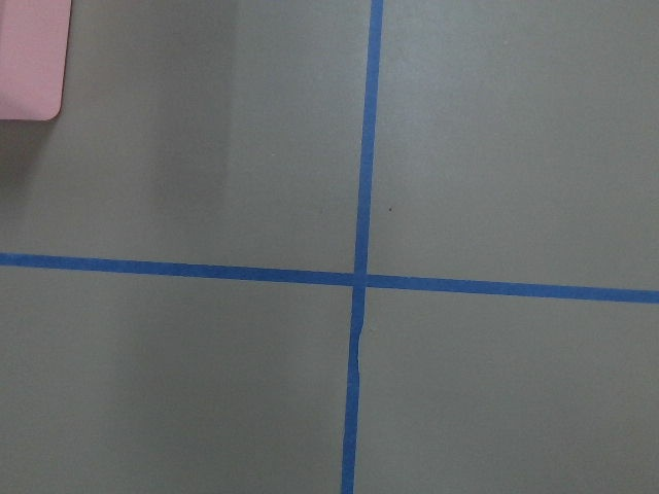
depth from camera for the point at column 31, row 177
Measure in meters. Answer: Roughly 0.372 meters.
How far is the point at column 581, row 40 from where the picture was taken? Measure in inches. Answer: Roughly 15.3 inches from the viewpoint.
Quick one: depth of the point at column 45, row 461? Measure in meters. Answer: It's 0.351 meters away.
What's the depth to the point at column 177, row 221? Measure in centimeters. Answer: Maybe 37.0 centimeters.
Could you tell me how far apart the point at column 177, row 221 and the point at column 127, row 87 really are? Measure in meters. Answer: Roughly 0.116 meters.
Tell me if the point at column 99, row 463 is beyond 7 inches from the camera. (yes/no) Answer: Yes.
